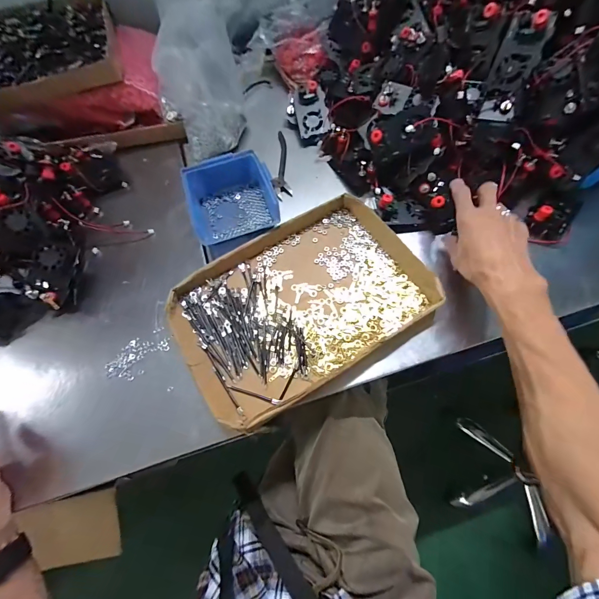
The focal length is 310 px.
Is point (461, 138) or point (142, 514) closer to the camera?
point (461, 138)

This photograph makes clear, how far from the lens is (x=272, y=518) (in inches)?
18.14

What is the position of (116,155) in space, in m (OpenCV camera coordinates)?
(-0.325, -0.256, 0.549)

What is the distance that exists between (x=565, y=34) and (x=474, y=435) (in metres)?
1.010

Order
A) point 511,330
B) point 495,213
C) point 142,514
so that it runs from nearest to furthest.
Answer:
1. point 511,330
2. point 495,213
3. point 142,514

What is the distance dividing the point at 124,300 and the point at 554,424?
1.813 ft

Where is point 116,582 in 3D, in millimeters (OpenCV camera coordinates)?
(-418, 649, 693)

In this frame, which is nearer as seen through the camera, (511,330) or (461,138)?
(511,330)

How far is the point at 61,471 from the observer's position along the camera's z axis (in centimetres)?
37.9

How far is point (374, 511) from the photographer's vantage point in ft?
1.301

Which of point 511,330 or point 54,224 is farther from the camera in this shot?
point 54,224

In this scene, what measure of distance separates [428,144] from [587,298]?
32.1 centimetres

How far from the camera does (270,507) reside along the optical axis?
47.1 centimetres

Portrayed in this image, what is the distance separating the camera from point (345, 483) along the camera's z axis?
41.6 cm

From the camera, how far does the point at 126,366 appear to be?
417mm

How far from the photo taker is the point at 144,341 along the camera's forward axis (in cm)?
43.2

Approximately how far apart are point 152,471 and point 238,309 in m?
0.618

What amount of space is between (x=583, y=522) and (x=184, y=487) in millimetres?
836

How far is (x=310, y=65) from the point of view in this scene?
605mm

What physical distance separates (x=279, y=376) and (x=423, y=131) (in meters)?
0.412

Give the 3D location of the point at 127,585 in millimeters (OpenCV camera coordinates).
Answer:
(-397, 660, 699)

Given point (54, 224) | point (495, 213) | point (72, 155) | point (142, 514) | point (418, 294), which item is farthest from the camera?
point (142, 514)

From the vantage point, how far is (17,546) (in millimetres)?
330
